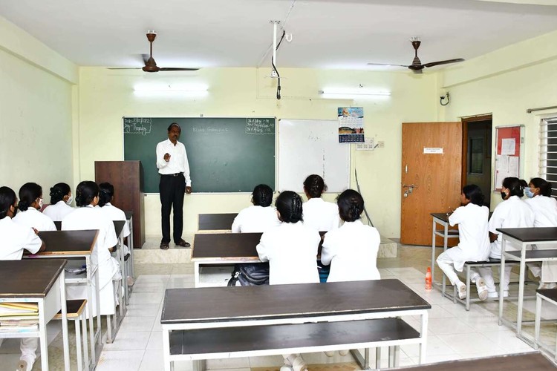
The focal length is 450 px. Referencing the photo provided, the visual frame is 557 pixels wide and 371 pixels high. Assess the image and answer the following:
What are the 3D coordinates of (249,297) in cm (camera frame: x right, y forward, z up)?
(-14, 220, -54)

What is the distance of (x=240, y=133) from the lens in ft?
22.6

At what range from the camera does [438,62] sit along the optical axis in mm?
4875

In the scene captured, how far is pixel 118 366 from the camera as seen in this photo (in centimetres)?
311

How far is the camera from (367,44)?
541 centimetres

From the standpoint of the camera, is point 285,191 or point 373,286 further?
point 285,191

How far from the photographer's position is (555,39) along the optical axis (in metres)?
4.80

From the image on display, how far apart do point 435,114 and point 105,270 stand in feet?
19.0

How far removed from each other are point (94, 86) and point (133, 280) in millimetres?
3311

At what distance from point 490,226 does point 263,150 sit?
11.7 feet

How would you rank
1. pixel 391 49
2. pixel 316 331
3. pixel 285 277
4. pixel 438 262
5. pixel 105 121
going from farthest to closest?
pixel 105 121, pixel 391 49, pixel 438 262, pixel 285 277, pixel 316 331

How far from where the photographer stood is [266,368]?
309 centimetres

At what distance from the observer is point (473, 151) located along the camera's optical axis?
8.16 metres

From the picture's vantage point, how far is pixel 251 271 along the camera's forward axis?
3.26 metres

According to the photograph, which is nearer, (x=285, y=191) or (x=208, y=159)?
(x=285, y=191)

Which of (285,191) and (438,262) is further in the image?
(438,262)

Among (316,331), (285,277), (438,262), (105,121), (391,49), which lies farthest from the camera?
(105,121)

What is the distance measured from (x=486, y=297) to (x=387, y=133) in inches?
141

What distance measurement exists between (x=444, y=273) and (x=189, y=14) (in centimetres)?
352

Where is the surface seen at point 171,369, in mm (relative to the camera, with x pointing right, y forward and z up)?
(-493, 2076, -847)

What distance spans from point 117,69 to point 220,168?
6.87 feet

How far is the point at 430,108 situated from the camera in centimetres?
732

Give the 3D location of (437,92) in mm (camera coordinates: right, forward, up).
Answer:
(2552, 7242, 1493)
